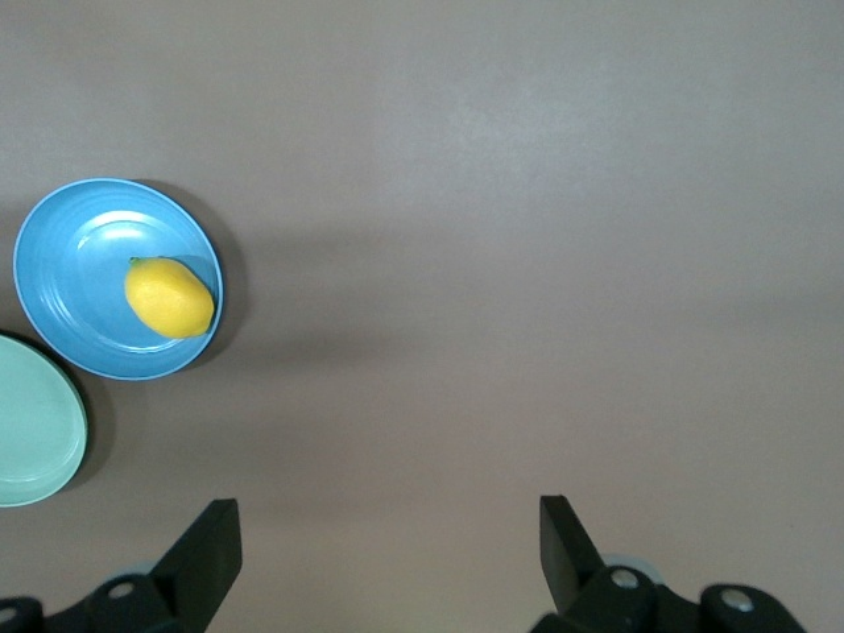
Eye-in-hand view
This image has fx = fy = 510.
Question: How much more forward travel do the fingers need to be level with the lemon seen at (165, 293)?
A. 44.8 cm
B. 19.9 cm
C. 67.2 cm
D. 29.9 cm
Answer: D

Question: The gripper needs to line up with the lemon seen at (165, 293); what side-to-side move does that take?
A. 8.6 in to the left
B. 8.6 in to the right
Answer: A

